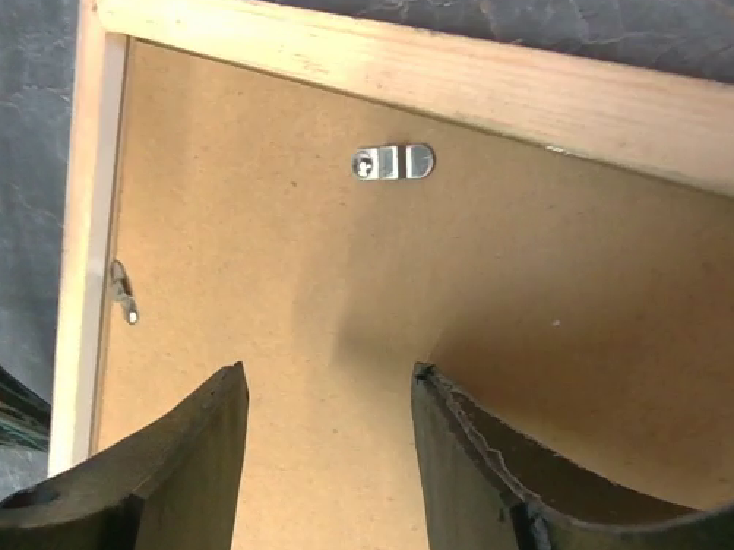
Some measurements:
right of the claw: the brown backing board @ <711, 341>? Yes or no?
yes
